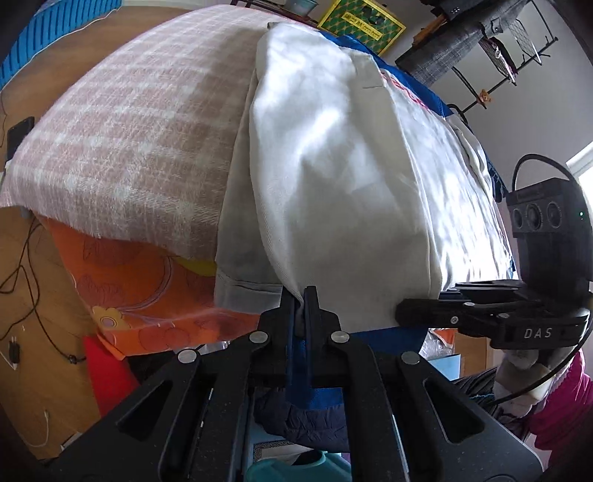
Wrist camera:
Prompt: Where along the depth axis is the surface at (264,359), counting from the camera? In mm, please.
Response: From the lens, the surface at (264,359) is about 71 mm away.

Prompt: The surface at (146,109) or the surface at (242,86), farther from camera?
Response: Ranking the surface at (146,109) and the surface at (242,86) by depth, the farther comes out as the surface at (242,86).

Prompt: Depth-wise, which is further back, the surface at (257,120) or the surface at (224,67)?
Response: Measured from the camera, the farther of the surface at (257,120) and the surface at (224,67) is the surface at (224,67).

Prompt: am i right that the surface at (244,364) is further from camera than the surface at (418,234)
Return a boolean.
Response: False

